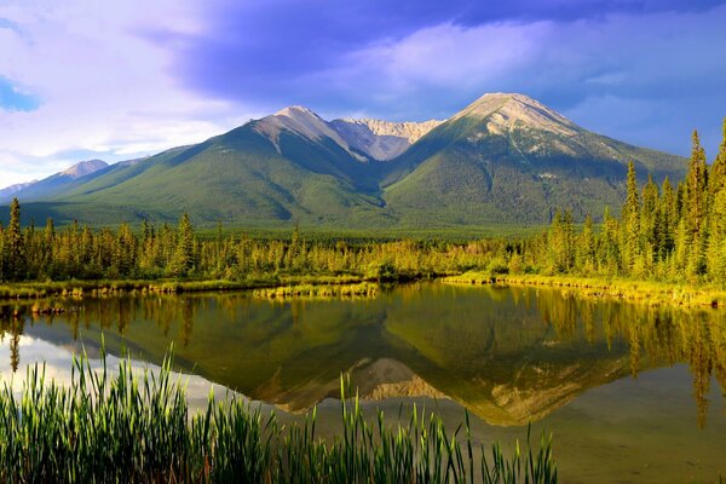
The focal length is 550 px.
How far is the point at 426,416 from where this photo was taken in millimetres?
19141

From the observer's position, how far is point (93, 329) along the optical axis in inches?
1612

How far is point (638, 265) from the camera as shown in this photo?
249ft

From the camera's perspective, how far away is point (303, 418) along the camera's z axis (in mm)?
18641

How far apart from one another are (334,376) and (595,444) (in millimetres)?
13124

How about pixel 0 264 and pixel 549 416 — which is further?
pixel 0 264

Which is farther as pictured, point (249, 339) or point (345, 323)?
point (345, 323)

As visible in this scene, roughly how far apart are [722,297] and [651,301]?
257 inches

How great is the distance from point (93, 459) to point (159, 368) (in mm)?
18926

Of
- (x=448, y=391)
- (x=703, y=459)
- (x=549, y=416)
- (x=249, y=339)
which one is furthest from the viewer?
(x=249, y=339)

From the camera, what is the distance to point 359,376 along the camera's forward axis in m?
26.1

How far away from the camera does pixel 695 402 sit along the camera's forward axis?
67.2 feet

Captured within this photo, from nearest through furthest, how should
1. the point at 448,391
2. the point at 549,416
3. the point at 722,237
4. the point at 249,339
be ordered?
the point at 549,416, the point at 448,391, the point at 249,339, the point at 722,237

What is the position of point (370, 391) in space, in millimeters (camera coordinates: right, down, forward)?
(329, 6242, 22922)

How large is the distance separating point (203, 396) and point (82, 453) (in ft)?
42.5

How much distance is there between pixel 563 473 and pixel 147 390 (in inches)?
395

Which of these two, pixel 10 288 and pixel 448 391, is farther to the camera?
pixel 10 288

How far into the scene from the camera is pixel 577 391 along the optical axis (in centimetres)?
2289

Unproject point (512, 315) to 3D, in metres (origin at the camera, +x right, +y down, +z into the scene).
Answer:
(13.85, 6.78, 50.84)

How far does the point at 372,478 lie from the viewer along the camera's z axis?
805cm

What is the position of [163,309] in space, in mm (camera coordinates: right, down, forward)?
(-19870, 6704, 54781)

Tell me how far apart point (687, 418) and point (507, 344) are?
17.5m

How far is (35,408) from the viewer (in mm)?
9117
